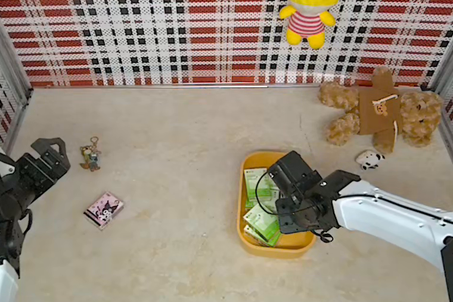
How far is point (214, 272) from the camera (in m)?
0.91
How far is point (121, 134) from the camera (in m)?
1.15
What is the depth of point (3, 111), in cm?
118.5
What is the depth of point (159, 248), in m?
0.94
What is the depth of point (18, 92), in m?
1.24
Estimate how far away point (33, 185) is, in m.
0.68
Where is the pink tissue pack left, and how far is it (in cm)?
(106, 207), 97.2 cm
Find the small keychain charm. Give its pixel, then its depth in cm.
(91, 160), 107.0 cm
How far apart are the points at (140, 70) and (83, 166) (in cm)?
34.6
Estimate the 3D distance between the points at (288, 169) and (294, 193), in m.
0.04
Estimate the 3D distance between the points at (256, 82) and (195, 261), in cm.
57.8
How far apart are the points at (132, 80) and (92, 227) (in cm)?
48.2
